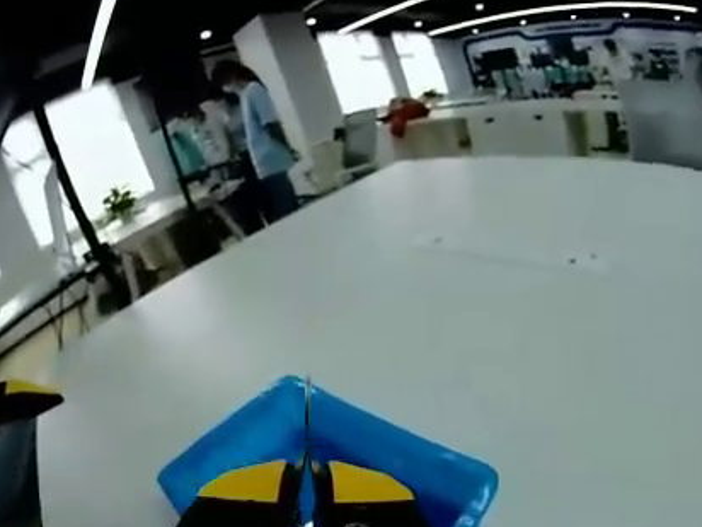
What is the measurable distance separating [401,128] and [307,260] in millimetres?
2545

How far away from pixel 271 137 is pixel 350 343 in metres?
1.91

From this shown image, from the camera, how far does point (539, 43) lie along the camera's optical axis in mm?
4056

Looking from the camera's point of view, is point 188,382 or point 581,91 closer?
point 188,382

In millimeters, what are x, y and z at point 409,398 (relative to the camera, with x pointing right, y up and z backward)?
(49, -106, -271)

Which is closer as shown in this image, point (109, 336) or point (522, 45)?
point (109, 336)

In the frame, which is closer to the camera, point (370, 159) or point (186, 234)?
point (370, 159)

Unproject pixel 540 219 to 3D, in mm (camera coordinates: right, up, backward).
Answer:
(298, 72, -506)

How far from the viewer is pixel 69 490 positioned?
8.53 inches

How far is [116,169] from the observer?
342.0cm

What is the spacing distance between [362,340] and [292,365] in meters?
0.07

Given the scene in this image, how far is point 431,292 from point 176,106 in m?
1.72

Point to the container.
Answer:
(435, 474)

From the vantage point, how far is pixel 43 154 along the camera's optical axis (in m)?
2.81

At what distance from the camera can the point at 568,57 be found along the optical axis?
12.221 feet

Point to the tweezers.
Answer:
[307,423]

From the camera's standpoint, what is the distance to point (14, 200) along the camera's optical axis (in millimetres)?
2648

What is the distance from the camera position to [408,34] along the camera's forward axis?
5.57m

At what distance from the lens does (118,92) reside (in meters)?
3.28
